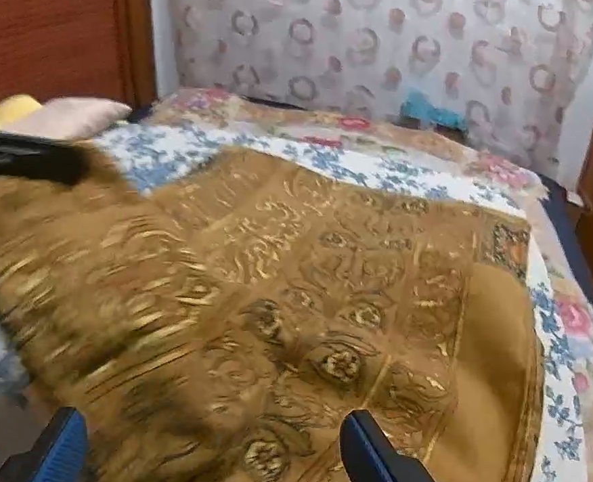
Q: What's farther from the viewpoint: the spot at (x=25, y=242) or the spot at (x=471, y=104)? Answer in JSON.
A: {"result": "spot at (x=471, y=104)"}
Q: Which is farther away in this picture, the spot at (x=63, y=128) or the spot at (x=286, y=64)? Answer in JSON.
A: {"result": "spot at (x=286, y=64)"}
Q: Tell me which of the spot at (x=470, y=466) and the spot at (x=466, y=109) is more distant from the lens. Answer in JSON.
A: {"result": "spot at (x=466, y=109)"}
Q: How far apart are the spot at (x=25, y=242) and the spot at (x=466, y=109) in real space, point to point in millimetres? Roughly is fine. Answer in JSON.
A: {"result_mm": 2176}
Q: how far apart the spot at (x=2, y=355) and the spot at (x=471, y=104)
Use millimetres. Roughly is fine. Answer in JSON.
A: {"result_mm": 2183}
